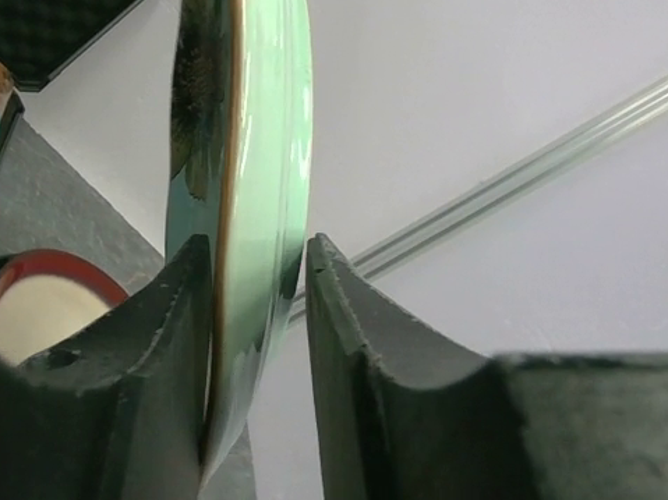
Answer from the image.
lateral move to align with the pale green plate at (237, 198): Left 0.004 m
